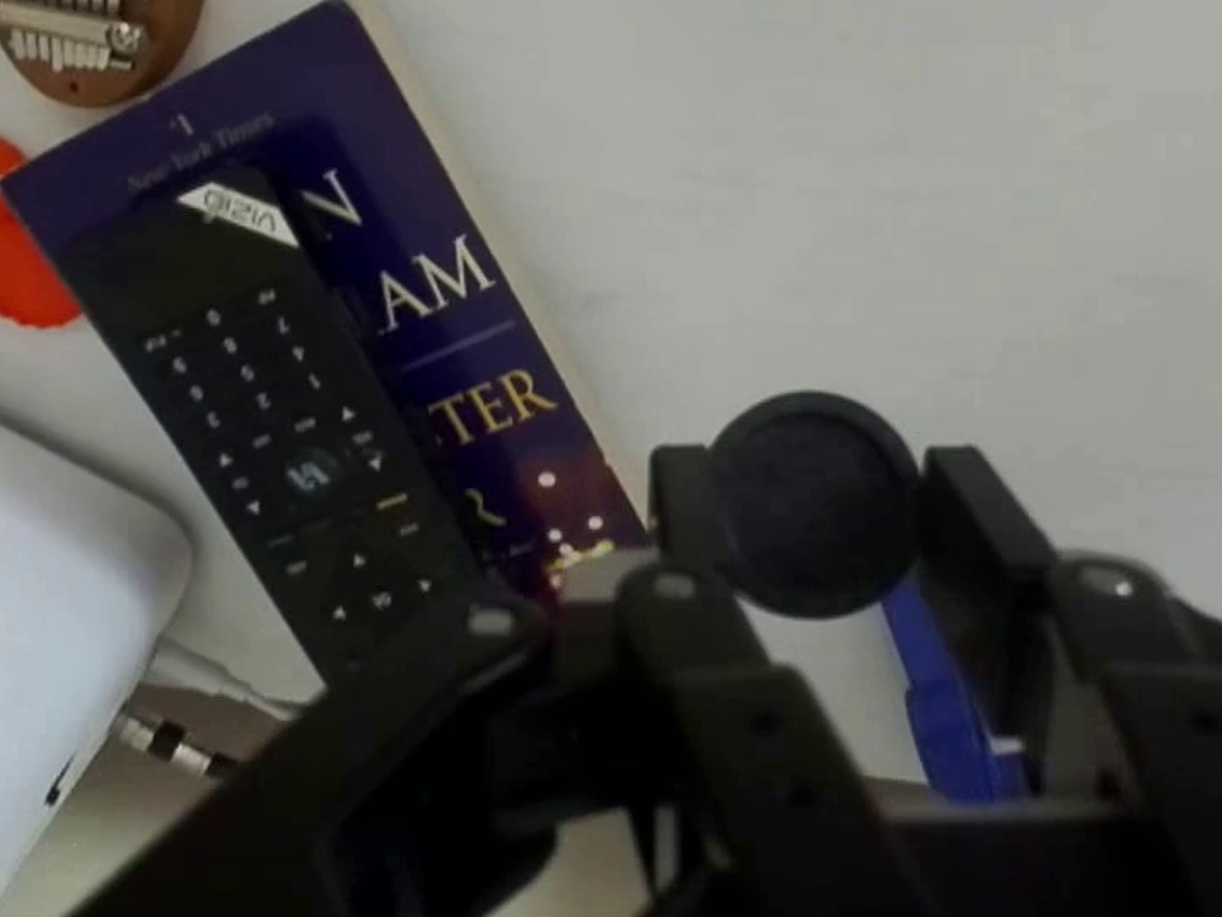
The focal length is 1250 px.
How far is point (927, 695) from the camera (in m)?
0.34
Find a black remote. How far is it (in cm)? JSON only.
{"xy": [302, 434], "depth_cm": 29.3}
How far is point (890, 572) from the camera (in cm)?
17.0
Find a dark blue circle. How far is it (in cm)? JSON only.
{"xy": [814, 506], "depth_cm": 17.2}
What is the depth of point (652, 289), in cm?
32.5
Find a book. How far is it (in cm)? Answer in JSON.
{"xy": [456, 280], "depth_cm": 30.1}
